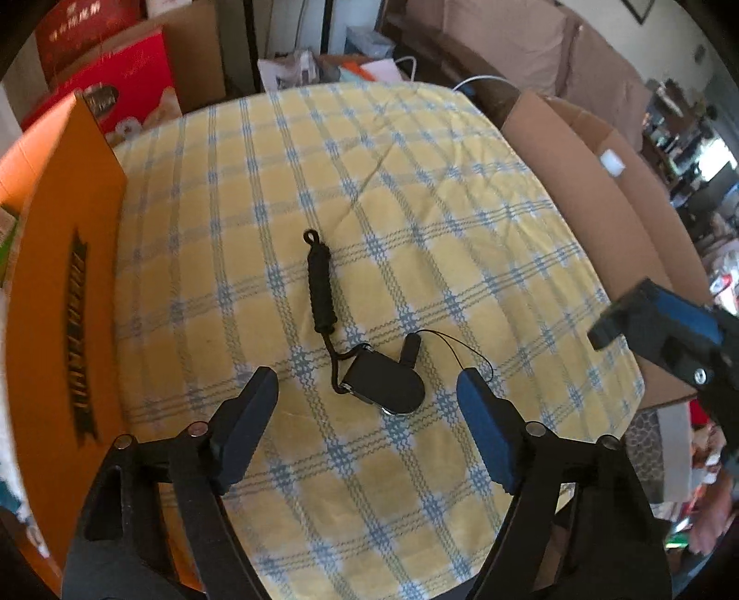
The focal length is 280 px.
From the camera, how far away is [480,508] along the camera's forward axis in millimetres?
110

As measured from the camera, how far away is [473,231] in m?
0.18

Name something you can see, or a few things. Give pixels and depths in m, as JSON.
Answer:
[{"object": "black key fob", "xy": [386, 381], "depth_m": 0.125}, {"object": "checked counter", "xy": [416, 194], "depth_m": 0.181}]

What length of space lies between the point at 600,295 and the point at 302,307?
0.23 m

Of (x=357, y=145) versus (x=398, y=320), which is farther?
(x=357, y=145)

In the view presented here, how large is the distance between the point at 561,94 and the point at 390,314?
4.269ft

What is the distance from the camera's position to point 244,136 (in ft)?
0.60

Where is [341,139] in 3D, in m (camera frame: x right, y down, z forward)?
(-0.019, -0.120, 0.192)

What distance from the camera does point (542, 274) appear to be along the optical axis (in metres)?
0.17

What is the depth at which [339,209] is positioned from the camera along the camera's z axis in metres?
0.17

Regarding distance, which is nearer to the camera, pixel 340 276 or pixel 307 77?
pixel 340 276

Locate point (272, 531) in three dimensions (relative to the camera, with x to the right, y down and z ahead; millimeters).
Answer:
(-45, 111, 95)

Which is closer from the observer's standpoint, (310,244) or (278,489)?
(278,489)

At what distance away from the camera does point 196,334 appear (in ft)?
0.41

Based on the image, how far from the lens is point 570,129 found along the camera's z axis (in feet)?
0.58

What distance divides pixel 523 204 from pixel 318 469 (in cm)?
23.1

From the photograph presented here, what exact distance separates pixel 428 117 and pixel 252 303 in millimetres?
224

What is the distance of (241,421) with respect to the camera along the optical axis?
2.98 inches
